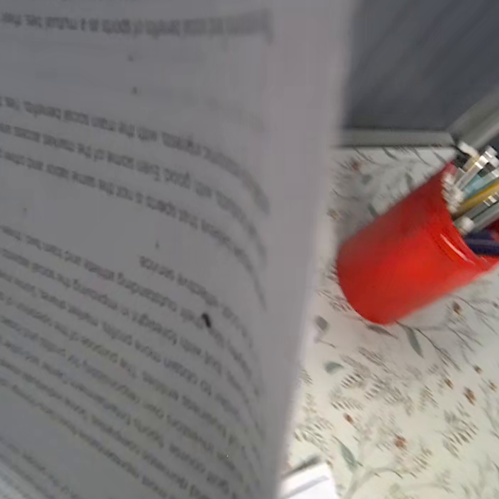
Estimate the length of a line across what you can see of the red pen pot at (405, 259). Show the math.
Physical size ≈ 9.3 cm
Edges: (387, 210), (437, 299)
Apparent size = √((437 - 387)² + (299 - 210)²) = 102 px
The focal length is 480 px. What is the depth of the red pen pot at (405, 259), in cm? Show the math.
Distance = focal length · physical size / apparent size = 480 · 9.3 / 102 = 43.8 cm
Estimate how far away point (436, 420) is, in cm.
51.2
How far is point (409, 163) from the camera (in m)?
0.670
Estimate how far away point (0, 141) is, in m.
0.123
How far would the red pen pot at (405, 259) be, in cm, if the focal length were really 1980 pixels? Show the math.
Distance = focal length · physical size / apparent size = 1980 · 9.3 / 102 = 180.5 cm
